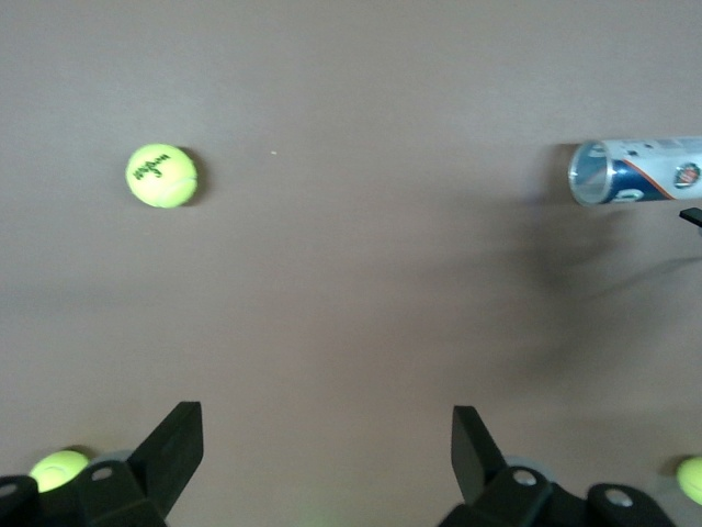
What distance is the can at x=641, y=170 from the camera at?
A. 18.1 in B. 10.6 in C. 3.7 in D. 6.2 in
A.
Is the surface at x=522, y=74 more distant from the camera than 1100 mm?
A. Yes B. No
B.
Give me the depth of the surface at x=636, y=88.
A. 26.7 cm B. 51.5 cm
B.
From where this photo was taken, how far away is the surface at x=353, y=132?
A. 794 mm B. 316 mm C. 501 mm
C.
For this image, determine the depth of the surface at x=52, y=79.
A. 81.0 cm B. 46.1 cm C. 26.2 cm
B.
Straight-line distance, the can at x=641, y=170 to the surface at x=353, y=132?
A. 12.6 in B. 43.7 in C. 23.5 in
A.
